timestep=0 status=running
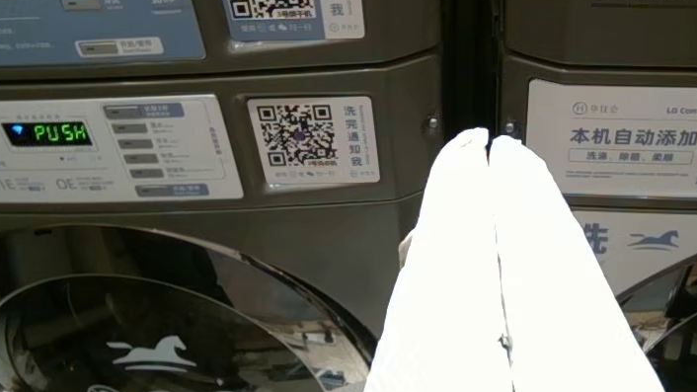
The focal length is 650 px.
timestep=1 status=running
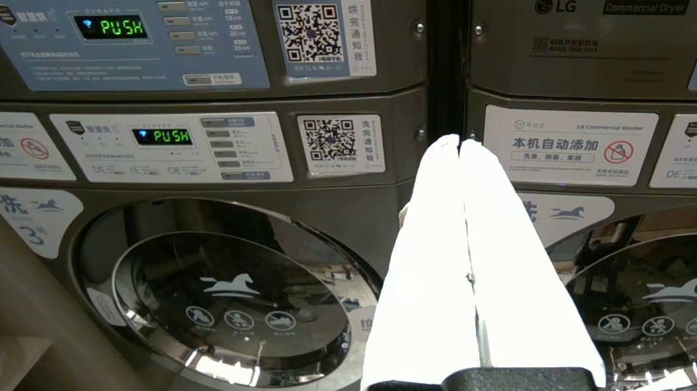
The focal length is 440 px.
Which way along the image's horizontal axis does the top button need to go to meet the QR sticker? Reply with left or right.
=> right
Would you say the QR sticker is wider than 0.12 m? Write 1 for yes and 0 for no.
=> 0
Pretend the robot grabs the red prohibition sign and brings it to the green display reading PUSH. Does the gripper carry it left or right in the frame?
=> left
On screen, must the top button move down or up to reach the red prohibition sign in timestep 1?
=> down
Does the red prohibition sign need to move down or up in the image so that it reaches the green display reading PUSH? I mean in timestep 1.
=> up
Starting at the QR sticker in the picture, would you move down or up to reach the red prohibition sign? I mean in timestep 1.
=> down
